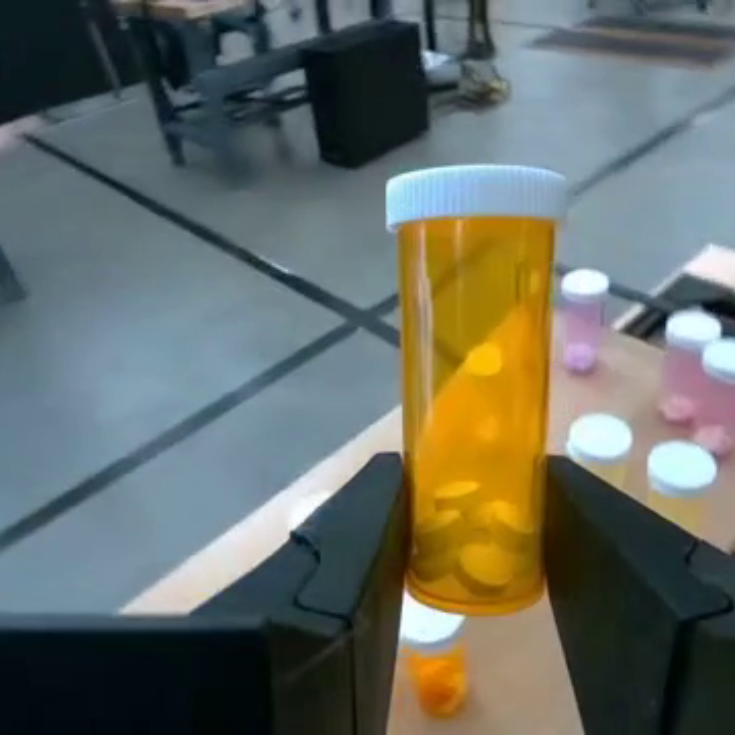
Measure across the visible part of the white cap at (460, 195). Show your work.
Real size ≈ 2.5 cm
Endpoints: (387, 201), (566, 188)
Apparent size = √((566 − 387)² + (201 − 188)²) = 179 px
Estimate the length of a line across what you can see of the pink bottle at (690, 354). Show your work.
Real size ≈ 6.3 cm
Endpoints: (686, 422), (693, 310)
Apparent size = √((693 − 686)² + (422 − 310)²) = 112 px
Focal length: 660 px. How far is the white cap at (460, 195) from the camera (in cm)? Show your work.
Distance from the camera = focal length × real size / apparent size = 660 × 2.5 / 179 = 9.2 cm
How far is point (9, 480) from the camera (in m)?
1.814
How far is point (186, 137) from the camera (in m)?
3.319
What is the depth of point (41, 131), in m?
4.182
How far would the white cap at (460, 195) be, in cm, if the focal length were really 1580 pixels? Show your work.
Distance from the camera = focal length × real size / apparent size = 1580 × 2.5 / 179 = 22.1 cm
